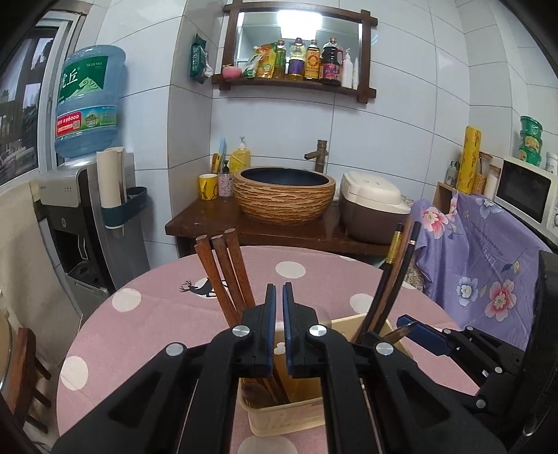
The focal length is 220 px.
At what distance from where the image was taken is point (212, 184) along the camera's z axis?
891 mm

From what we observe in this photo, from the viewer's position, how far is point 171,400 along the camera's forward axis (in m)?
0.045

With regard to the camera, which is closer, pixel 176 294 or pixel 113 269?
pixel 176 294

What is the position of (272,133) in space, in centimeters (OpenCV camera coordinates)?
(-3.2, -47.8, 93.8)

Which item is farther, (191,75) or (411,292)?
(191,75)

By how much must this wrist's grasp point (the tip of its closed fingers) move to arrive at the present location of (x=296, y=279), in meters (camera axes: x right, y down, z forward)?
(0.039, 0.064, 0.339)

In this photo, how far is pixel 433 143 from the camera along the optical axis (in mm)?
871

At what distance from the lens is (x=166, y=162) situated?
0.625 meters

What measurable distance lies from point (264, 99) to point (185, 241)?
732 millimetres

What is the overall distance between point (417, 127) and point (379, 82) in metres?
0.311

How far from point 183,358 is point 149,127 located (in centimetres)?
77.2

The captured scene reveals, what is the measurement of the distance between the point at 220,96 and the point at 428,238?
107.9 cm

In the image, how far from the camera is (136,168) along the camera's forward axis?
24.96 inches

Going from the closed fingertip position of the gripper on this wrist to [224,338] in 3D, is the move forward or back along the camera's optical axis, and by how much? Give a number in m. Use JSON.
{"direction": "back", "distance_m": 0.056}

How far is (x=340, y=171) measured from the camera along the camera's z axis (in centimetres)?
100.2

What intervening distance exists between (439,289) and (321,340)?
77.7cm

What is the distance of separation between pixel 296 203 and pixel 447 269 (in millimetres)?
593

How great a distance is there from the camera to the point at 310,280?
468 millimetres

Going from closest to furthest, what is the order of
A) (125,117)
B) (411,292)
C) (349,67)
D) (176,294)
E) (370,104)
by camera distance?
(176,294)
(411,292)
(125,117)
(349,67)
(370,104)

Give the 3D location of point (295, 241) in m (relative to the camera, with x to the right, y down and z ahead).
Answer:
(0.049, 0.022, 0.646)

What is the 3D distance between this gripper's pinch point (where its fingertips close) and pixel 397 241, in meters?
0.128

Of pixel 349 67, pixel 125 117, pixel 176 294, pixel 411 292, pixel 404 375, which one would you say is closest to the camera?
pixel 404 375

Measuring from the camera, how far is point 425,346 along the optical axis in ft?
0.406

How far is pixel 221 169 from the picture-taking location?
0.970m

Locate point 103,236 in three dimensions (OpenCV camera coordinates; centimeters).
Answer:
(-56.1, 0.7, 51.3)

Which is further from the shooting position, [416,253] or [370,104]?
[370,104]

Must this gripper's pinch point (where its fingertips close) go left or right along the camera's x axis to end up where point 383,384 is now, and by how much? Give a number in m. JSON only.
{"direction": "right", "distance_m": 0.034}
